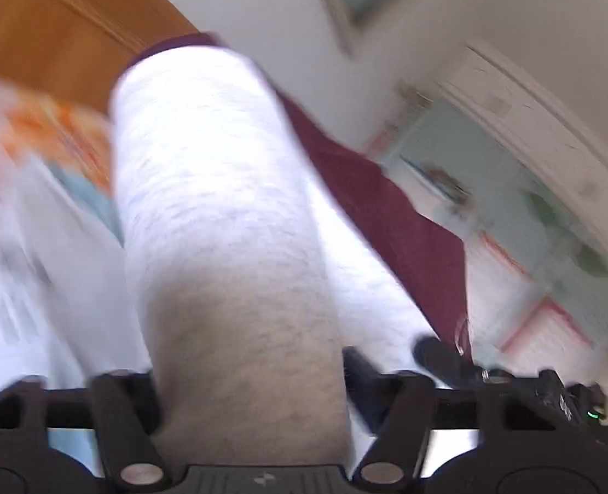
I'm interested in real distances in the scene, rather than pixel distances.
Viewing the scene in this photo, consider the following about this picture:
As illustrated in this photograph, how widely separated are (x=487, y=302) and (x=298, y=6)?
6.893ft

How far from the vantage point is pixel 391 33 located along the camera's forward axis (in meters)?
1.640

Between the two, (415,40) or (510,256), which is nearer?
(415,40)

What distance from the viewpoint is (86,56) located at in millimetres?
599

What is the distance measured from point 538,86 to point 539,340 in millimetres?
1713

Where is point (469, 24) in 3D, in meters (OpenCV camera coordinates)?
(1.091, -1.418, 2.209)

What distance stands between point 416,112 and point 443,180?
0.512 metres

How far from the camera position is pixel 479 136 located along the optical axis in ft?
8.322

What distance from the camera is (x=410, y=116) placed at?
8.743 feet

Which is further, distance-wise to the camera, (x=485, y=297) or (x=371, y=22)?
(x=485, y=297)

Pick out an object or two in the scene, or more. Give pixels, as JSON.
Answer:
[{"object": "maroon cloth", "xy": [384, 209]}]

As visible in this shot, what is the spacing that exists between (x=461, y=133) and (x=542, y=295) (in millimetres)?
1193

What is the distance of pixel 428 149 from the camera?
2.622 m

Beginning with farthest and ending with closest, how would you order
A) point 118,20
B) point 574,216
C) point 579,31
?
point 574,216, point 579,31, point 118,20

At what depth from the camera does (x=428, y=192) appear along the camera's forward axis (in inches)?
102.71

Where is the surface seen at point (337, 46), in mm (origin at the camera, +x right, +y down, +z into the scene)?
(141, -762, 1437)

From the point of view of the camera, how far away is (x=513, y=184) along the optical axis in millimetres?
2463

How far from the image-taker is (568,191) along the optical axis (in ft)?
7.615
